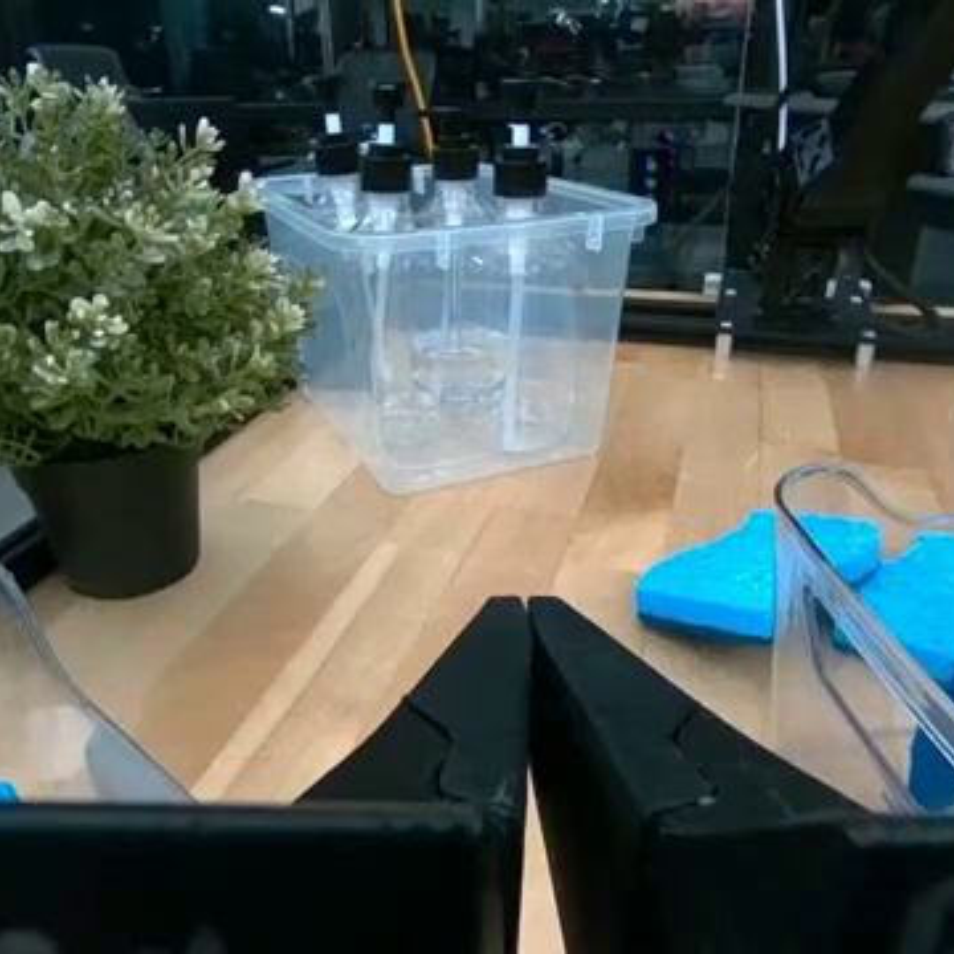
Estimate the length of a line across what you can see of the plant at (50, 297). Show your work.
Actual span ≈ 15.3 cm
Endpoints: (50, 72), (50, 459)
Apparent span = 459 - 72 = 387 px
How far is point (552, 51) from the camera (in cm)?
319.0
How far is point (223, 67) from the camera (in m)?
3.551
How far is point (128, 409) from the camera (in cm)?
33.0
